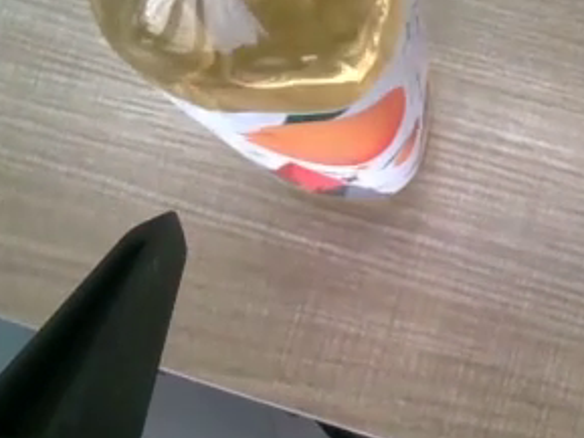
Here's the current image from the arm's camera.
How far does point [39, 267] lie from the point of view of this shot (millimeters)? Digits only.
285
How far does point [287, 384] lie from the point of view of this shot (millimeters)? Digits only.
251
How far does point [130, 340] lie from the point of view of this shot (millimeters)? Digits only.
102
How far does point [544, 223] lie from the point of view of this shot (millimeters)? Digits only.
240
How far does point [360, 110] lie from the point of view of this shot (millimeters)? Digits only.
138
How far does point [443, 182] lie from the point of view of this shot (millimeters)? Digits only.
252
